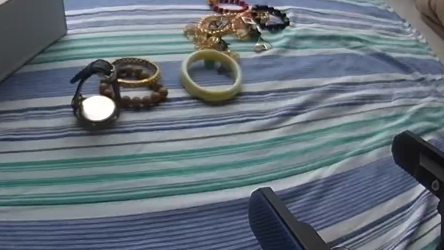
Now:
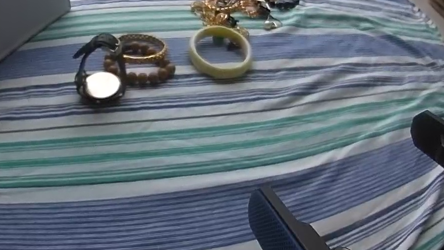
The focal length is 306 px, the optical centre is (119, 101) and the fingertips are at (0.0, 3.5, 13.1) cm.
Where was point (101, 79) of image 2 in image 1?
[97, 102]
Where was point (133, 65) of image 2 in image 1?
[127, 89]
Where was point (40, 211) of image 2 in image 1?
[39, 228]
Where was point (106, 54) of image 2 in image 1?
[101, 79]
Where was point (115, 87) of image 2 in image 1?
[110, 110]
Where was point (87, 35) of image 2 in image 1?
[83, 59]
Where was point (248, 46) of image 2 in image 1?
[238, 69]
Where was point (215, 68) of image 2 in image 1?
[206, 91]
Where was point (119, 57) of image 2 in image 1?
[114, 81]
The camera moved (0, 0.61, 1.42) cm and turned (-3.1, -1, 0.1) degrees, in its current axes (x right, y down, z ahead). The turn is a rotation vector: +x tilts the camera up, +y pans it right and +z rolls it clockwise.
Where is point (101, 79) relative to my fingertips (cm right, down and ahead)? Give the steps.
Same point in image 1: (97, 102)
Lens distortion: small
Without the rotation = (97, 102) rotated by (3.1, 1, -0.1) degrees = (102, 85)
Disparity in y = 85 - 79 = 6 px, too small to triangulate
Depth by eye: about 30.4 cm
Right of the camera = (x - centre x) * depth / focal length = (101 - 119) * 30.4 / 306 = -1.8 cm
Down from the camera = (y - centre y) * depth / focal length = (79 - 101) * 30.4 / 306 = -2.2 cm
Offset = (right, down, depth) - fingertips = (-1.8, -2.2, 30.4) - (0.0, 3.5, 13.1) = (-1.8, -5.7, 17.3) cm
Would the fingertips close on that exact spot? no
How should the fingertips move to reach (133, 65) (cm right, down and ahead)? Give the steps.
Same point in image 1: (127, 89)
Lens distortion: small
Without the rotation = (127, 89) rotated by (3.1, 1, -0.1) degrees = (132, 72)
Disparity in y = 72 - 65 = 7 px, too small to triangulate
Depth by eye: about 33.2 cm
Right of the camera = (x - centre x) * depth / focal length = (133 - 119) * 33.2 / 306 = 1.5 cm
Down from the camera = (y - centre y) * depth / focal length = (65 - 101) * 33.2 / 306 = -3.9 cm
Offset = (right, down, depth) - fingertips = (1.5, -3.9, 33.2) - (0.0, 3.5, 13.1) = (1.5, -7.4, 20.1) cm
Would the fingertips close on that exact spot? no
